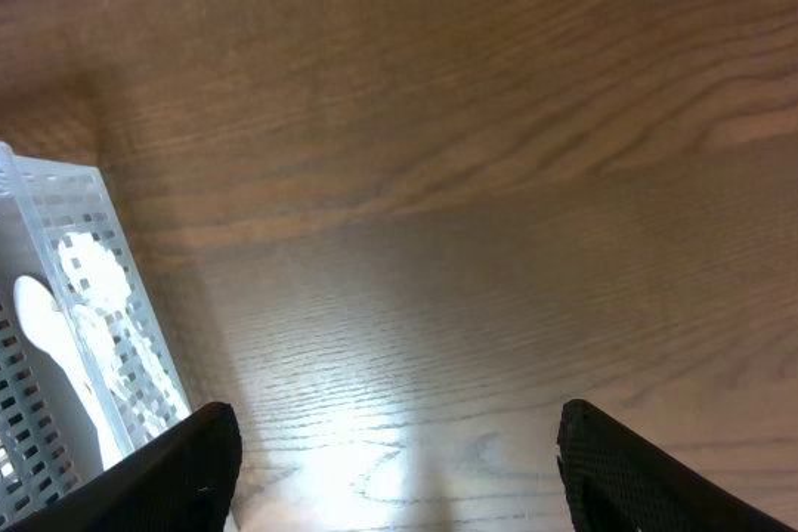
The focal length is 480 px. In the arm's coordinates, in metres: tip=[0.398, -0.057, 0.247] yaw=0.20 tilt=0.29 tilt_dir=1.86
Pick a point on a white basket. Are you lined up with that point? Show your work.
White basket: at (21, 192)
Going straight down, the gripper lands at: (401, 261)
Error right in the image ≈ -0.208 m
Error up in the image ≈ 0.049 m
Image right, in the arm's axes = (cos(yaw), sin(yaw)) = (cos(0.20), sin(0.20)) = (0.980, 0.199)
Image up, in the arm's axes = (-sin(yaw), cos(yaw)) = (-0.199, 0.980)
Move = error right * image right + error up * image up = -0.208 * (0.980, 0.199) + 0.049 * (-0.199, 0.980) = (-0.214, 0.007) m
Target = tip + move = (0.398, -0.057) + (-0.214, 0.007) = (0.184, -0.050) m
Distance to move = sqrt((-0.214)^2 + 0.007^2) = 0.214 m
Lined up (within 0.02 m)? 0.214 >= 0.02, so no
